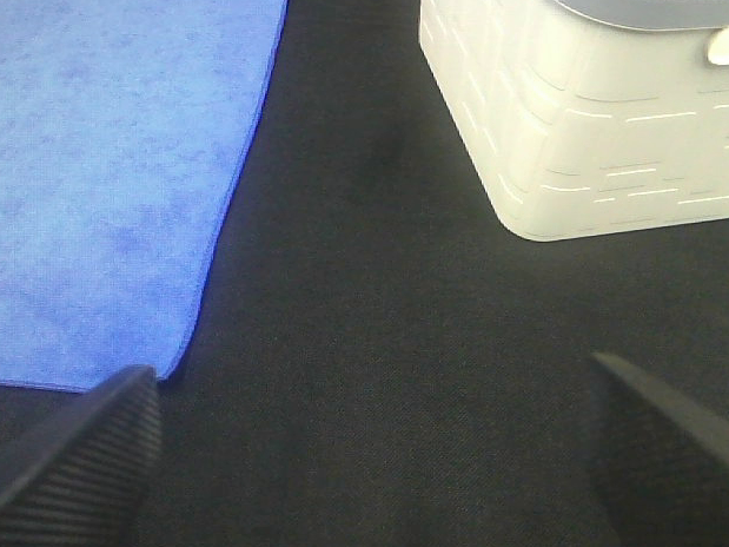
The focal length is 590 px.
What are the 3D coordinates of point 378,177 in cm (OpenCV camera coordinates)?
(1.2, -8.0, 48.7)

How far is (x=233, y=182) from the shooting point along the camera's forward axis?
1.571 feet

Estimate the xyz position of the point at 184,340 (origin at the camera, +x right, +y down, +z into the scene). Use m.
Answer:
(-0.119, 0.044, 0.392)

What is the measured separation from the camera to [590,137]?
1.168 feet

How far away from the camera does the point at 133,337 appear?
39.2cm

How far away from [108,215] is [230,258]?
4.15 inches

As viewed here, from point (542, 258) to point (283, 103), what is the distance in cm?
27.3

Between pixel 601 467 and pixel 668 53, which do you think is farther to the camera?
pixel 668 53

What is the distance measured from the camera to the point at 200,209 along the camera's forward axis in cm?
46.1

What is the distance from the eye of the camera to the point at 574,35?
0.308 m

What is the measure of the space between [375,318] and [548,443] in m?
0.133

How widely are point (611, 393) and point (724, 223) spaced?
436 mm

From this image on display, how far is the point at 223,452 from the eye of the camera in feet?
1.147

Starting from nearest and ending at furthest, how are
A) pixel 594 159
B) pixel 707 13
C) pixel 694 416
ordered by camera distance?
pixel 694 416, pixel 707 13, pixel 594 159

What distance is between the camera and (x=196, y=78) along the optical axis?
21.95 inches

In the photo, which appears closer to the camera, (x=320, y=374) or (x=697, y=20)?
(x=697, y=20)

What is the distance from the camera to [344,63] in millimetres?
579

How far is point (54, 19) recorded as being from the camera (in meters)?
0.607

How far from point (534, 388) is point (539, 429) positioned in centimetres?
2.7

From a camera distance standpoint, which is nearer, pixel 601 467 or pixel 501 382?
pixel 601 467

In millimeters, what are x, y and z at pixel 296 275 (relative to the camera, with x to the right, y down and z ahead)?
(-49, 1, 426)

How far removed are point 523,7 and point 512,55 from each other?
3.4cm

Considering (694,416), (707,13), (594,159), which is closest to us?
(694,416)
